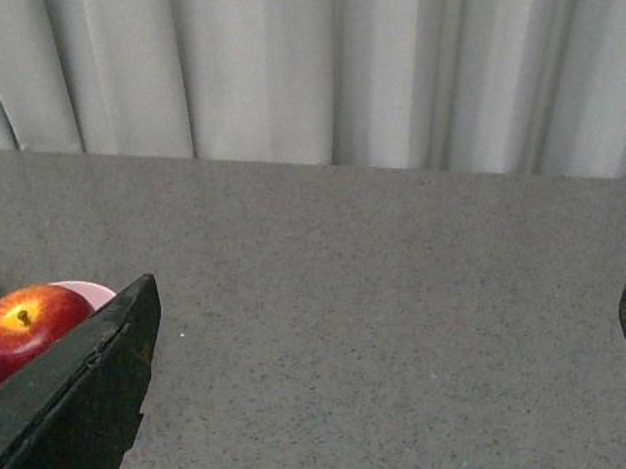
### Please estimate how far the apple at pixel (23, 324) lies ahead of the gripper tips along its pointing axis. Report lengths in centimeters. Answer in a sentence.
To be level with the apple at pixel (23, 324), the gripper must still advance 18.7 centimeters.

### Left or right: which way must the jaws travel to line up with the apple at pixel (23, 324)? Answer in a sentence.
Compared with the jaws, the apple at pixel (23, 324) is off to the left.

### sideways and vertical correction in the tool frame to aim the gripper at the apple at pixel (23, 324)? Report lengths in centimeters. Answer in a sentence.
To center the apple at pixel (23, 324) on the tool axis, the gripper moves 21.2 centimeters to the left and 20.6 centimeters down.

